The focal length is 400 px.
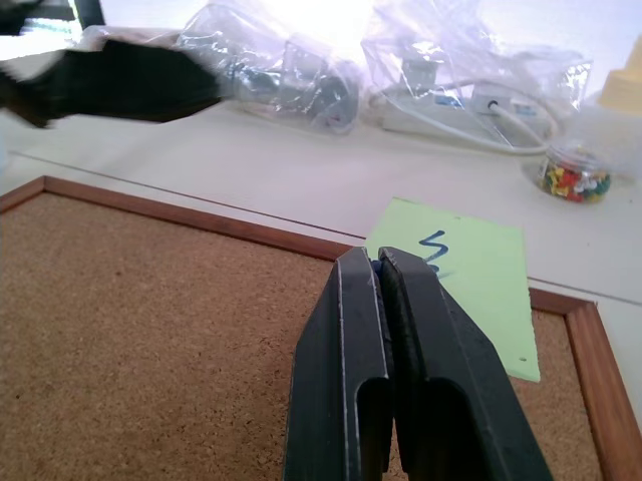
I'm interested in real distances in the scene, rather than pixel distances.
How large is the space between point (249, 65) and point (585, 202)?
39.5 cm

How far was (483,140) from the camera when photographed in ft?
1.396

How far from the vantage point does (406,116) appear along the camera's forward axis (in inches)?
17.32

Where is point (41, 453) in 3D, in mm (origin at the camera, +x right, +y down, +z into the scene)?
(-101, 79, 144)

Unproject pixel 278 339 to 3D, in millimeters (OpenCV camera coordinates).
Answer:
(-19, 49, 194)

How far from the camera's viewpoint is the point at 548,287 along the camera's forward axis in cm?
25.4

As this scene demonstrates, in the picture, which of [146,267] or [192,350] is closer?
[192,350]

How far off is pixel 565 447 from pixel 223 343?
152 millimetres

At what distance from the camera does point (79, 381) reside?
16.8 centimetres

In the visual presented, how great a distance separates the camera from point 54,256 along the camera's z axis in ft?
0.771

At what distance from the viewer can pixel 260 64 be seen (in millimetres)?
483

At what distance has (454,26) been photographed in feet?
1.389

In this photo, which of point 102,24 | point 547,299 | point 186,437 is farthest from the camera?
point 102,24

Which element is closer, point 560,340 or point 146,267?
point 560,340

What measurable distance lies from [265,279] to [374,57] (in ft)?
1.103

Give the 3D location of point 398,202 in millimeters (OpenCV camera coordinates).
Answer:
(35, -16, 170)

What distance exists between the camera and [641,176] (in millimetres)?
385

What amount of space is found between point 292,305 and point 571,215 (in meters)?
0.263

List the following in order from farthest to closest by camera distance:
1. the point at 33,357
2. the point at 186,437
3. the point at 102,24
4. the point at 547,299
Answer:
the point at 102,24 > the point at 547,299 > the point at 33,357 > the point at 186,437

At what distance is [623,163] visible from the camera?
1.168 feet

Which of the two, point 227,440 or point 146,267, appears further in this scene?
point 146,267

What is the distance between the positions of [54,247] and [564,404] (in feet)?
0.947

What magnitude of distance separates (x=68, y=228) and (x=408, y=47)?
38.0cm
